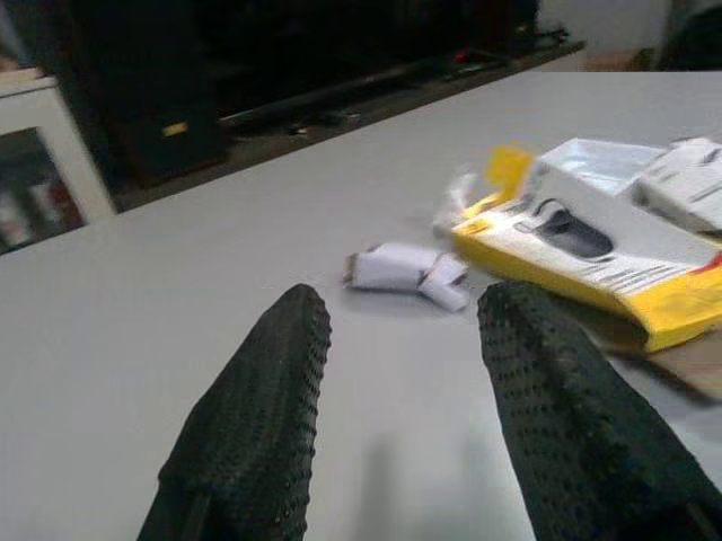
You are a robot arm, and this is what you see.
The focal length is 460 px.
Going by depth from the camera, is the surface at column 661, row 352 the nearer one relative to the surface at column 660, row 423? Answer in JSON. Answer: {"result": false}
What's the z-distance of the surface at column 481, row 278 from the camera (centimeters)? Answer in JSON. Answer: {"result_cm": 34.9}
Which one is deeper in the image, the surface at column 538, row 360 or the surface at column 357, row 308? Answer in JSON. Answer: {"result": "surface at column 357, row 308"}
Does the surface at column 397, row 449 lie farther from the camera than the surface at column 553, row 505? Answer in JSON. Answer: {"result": true}
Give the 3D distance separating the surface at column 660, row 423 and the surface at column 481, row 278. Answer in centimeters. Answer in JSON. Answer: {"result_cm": 29.2}
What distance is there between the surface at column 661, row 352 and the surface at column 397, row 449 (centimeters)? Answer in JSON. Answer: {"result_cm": 14.3}
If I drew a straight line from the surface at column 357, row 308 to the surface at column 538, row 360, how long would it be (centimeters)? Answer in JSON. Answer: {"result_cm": 26.7}
